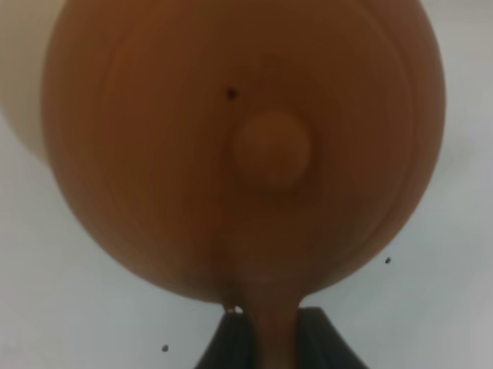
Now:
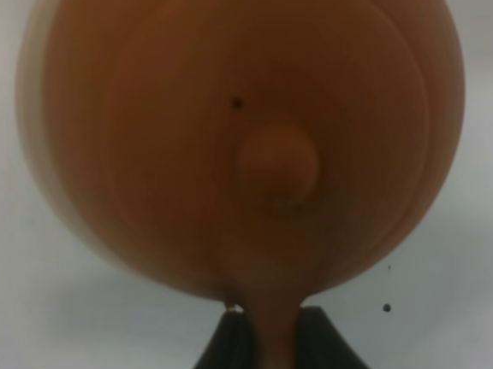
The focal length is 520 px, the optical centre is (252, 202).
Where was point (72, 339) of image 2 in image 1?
[18, 227]
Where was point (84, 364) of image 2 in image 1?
[26, 246]
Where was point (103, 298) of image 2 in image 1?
[42, 199]
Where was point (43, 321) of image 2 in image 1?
out of view
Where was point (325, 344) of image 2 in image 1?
on the gripper
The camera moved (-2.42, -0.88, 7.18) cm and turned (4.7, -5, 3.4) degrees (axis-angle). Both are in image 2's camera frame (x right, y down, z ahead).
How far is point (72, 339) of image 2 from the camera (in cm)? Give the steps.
Same point in image 1: (18, 227)
Lens distortion: small
With the camera's turn undone = (18, 227) rotated by (-4.7, 5, -3.4) degrees = (72, 281)
Shift in y = 281 − 339 = -58 px
Pixels from centre = 281 − 202 = 79 px
Depth = (focal length × move down − pixels from centre × move ahead) / shift = (520 × (-0.88) − 79 × 7.18) / (-58) = (-457.6 − 567.22) / (-58) = -1024.82 / (-58) = 17.7 cm
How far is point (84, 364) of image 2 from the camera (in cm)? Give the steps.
Same point in image 1: (26, 246)
Lens distortion: small
With the camera's turn undone = (26, 246) rotated by (-4.7, 5, -3.4) degrees = (80, 299)
Shift in y = 299 − 364 = -65 px
Pixels from centre = 299 − 202 = 97 px
Depth = (focal length × move down − pixels from centre × move ahead) / shift = (520 × (-0.88) − 97 × 7.18) / (-65) = (-457.6 − 696.46) / (-65) = -1154.06 / (-65) = 17.8 cm
